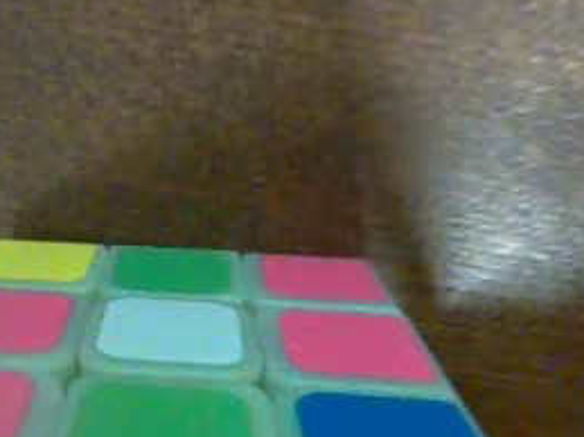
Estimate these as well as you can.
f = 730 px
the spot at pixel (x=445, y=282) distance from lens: 11.2cm
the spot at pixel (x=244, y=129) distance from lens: 10.3cm
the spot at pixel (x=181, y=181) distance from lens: 10.4cm
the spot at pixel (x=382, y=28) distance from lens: 10.1cm
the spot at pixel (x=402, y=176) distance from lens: 10.7cm
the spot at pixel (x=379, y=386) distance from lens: 7.4cm
